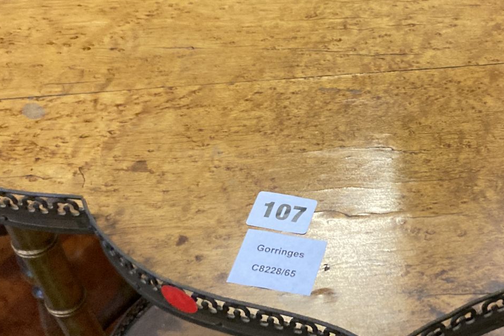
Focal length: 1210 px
The physical length of the small white label on table seen at [277, 261] comes to roughly 4.9 centimetres.
The camera's distance to the small white label on table seen at [277, 261] comes out to 67.9 centimetres.
